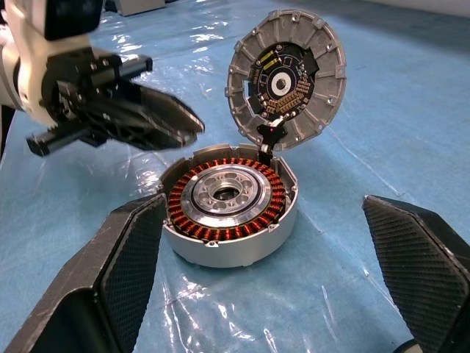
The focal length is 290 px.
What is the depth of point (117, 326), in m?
0.065
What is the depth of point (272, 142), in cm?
20.4
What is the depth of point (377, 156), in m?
0.248
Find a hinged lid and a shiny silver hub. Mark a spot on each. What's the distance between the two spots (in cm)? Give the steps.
Hinged lid: pixel (286, 82), depth ~ 19.8 cm
Shiny silver hub: pixel (228, 195), depth ~ 20.0 cm
Offset across the image ~ 8.7 cm
Depth offset = 20.0 - 19.8 = 0.2 cm
Total distance = sqrt(offset across the image**2 + depth offset**2) = sqrt(8.7**2 + 0.2**2) = 8.7 cm
